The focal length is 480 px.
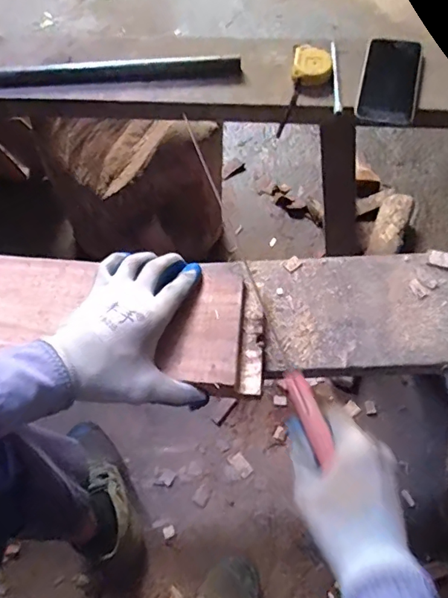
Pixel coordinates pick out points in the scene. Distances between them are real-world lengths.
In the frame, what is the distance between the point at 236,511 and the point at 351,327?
51.4cm

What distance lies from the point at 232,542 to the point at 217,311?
54.1 cm

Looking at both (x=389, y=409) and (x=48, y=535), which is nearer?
(x=48, y=535)

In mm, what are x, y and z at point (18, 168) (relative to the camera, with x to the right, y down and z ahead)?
(-533, -339, 1237)

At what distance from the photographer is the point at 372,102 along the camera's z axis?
640mm

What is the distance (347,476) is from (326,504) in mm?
26

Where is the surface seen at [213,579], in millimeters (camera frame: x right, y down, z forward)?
(-16, 430, 732)

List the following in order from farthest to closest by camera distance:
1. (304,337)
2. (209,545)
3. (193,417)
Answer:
(193,417), (209,545), (304,337)

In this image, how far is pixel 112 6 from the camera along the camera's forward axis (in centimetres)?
176.5

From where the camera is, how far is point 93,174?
869 mm

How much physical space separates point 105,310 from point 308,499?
232 mm

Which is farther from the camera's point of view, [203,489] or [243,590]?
[203,489]

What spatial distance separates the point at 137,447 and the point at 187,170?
1.714 feet

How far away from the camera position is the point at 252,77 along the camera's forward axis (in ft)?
2.24

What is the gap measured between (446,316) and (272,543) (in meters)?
0.54

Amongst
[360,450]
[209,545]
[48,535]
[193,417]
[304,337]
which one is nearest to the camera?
[360,450]

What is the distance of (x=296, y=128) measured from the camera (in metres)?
1.33

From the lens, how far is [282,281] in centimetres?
51.9

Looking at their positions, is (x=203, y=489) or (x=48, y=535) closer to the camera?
(x=48, y=535)

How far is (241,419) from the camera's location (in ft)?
3.02

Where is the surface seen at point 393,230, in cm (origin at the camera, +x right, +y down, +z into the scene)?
(37.4, -15.1, 105.0)

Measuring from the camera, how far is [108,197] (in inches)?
34.40

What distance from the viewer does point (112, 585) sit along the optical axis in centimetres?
79.6
